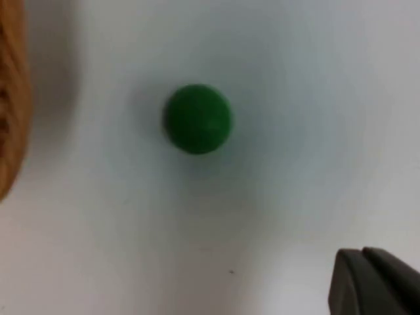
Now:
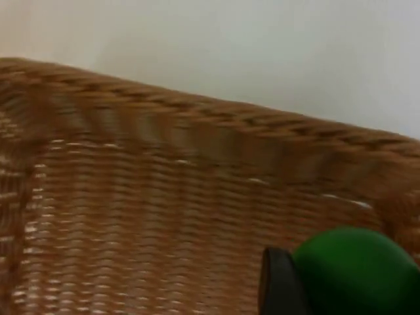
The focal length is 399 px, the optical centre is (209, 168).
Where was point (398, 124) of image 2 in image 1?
out of view
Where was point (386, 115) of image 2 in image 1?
out of view
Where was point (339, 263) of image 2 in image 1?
moved
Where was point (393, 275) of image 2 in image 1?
moved
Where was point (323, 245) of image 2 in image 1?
moved
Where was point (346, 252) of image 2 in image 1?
moved
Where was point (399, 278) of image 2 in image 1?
moved
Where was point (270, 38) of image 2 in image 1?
out of view
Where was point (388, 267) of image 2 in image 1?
moved
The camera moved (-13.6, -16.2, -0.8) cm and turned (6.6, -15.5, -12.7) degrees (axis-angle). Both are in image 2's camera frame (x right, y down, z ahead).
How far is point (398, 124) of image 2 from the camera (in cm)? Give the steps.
Match in image 1: out of view, so can't triangulate
Depth ≈ 31.5 cm
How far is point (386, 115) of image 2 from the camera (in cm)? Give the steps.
Match in image 1: out of view, so can't triangulate
Depth ≈ 31.7 cm
